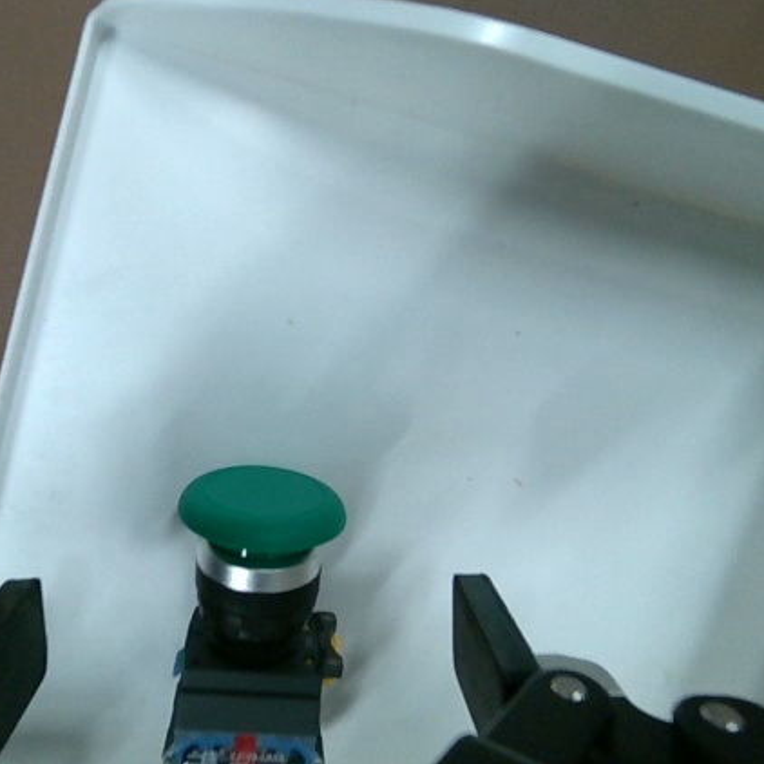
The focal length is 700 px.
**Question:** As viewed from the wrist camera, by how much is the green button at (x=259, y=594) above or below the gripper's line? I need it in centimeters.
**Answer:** 1.6 cm down

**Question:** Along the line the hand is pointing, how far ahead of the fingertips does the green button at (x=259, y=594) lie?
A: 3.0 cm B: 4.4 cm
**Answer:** A: 3.0 cm

